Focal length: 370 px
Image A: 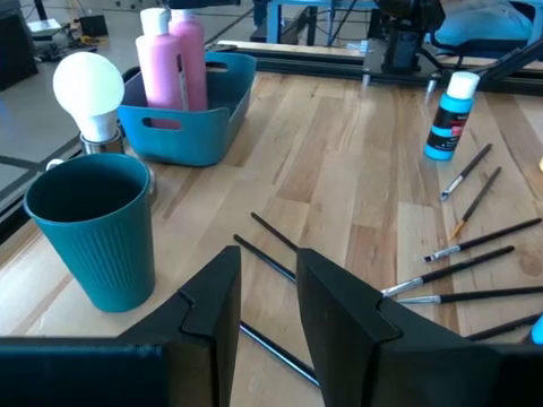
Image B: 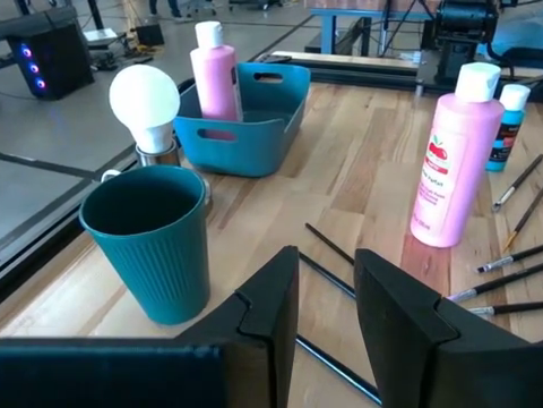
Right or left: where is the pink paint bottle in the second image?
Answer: right
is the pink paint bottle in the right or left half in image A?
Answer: left
